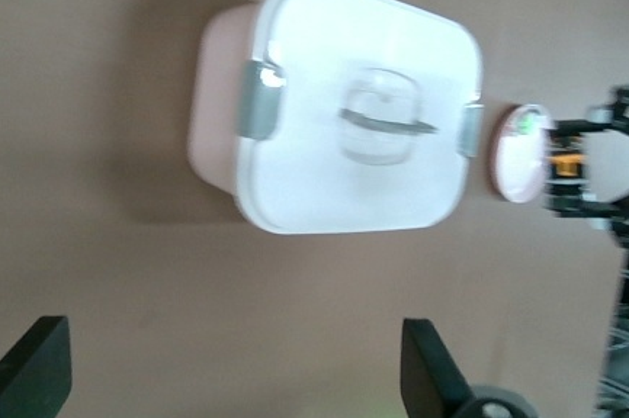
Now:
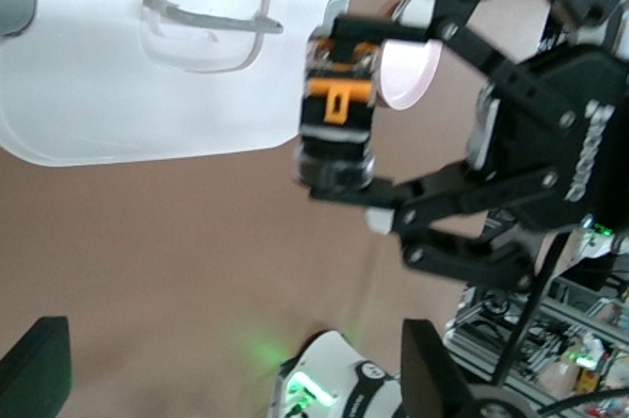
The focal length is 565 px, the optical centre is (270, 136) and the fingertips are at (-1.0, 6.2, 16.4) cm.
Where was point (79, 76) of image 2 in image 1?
[301, 167]
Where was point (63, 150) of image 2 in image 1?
[288, 221]
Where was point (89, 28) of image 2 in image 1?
[309, 133]
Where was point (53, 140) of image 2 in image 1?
[283, 213]
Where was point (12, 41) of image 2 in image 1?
[265, 143]
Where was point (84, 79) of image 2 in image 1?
[304, 169]
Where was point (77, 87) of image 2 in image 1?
[300, 176]
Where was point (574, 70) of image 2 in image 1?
out of view
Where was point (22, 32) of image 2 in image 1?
[273, 137]
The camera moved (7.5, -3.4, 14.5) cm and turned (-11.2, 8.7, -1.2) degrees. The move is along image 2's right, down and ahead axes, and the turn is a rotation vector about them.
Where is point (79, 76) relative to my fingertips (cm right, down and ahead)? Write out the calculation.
In image 1: (301, 167)
Lens distortion: small
Corrected for the turn = (301, 167) rotated by (11.2, -8.7, 1.2) degrees = (215, 55)
Parallax in x = 215 - 79 = 136 px
Pixels from centre = 215 - 270 = -55 px
Depth = (focal length * move right - pixels from centre * move ahead) / parallax = (565 * 7.5 - (-55) * 14.5) / 136 = (4237.5 - (-797.5)) / 136 = 5035 / 136 = 37.0 cm
Right of the camera = (x - centre x) * depth / focal length = (79 - 270) * 37.0 / 565 = -12.5 cm
Down from the camera = (y - centre y) * depth / focal length = (76 - 136) * 37.0 / 565 = -3.9 cm
From the fingertips = (right, down, depth) - fingertips = (-12.5, -3.9, 37.0) - (-1.0, 6.2, 16.4) = (-11.5, -10.1, 20.6) cm
Is that point where the fingertips would close? no
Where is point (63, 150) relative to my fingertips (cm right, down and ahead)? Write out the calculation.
In image 1: (288, 221)
Lens distortion: small
Corrected for the turn = (288, 221) rotated by (11.2, -8.7, 1.2) degrees = (201, 109)
Parallax in x = 201 - 63 = 138 px
Pixels from centre = 201 - 270 = -69 px
Depth = (focal length * move right - pixels from centre * move ahead) / parallax = (565 * 7.5 - (-69) * 14.5) / 138 = (4237.5 - (-1000.5)) / 138 = 5238 / 138 = 38.0 cm
Right of the camera = (x - centre x) * depth / focal length = (63 - 270) * 38.0 / 565 = -13.9 cm
Down from the camera = (y - centre y) * depth / focal length = (150 - 136) * 38.0 / 565 = 0.9 cm
From the fingertips = (right, down, depth) - fingertips = (-13.9, 0.9, 38.0) - (-1.0, 6.2, 16.4) = (-12.9, -5.3, 21.6) cm
Is that point where the fingertips would close? no
